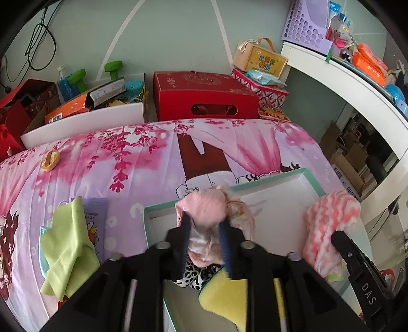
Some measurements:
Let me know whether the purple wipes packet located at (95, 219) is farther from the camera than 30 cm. no
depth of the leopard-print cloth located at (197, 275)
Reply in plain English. I'd say 13.2 cm.
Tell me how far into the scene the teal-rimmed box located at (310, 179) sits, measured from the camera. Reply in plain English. It's roughly 25.6 cm from the lens.
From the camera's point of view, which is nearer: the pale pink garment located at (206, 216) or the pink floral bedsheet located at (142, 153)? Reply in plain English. It looks like the pale pink garment is nearer.
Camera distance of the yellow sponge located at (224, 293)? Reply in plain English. 10.3 cm or so.
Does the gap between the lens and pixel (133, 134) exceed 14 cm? yes
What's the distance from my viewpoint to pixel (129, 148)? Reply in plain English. About 26.9 cm from the camera.
